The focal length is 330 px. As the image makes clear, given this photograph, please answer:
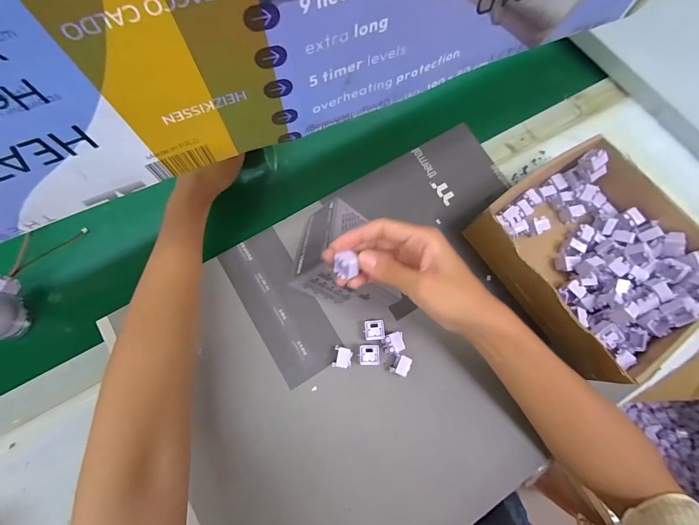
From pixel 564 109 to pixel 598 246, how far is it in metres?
0.22

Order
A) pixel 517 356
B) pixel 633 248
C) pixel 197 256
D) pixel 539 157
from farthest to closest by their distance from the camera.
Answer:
1. pixel 539 157
2. pixel 633 248
3. pixel 197 256
4. pixel 517 356

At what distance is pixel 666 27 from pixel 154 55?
1.13 meters

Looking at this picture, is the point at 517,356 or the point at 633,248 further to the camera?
the point at 633,248

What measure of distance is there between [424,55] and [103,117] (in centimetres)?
13.9

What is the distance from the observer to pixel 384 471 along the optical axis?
322mm

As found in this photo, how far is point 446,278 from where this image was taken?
0.863 ft

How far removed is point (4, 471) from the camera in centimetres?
31.0

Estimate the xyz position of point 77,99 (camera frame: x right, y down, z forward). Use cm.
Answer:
(-9.0, -5.4, 10.9)

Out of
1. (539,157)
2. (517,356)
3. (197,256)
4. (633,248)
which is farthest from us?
(539,157)

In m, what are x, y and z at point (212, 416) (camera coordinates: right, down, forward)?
(-0.138, 0.155, 0.332)

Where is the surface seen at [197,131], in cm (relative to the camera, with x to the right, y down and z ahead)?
(-6.6, -5.7, 14.3)

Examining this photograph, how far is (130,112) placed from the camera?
0.12 metres

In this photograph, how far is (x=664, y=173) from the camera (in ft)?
1.55

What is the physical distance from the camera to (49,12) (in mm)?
89

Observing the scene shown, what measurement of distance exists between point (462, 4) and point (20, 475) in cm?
50.8

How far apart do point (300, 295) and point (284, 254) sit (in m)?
0.05

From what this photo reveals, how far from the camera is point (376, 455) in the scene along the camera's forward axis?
327mm

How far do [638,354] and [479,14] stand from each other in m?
0.34

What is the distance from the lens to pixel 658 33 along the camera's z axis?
2.548ft

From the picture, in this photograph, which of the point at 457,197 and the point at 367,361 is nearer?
the point at 367,361

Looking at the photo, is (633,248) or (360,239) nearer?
(360,239)

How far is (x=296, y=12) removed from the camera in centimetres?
11.3
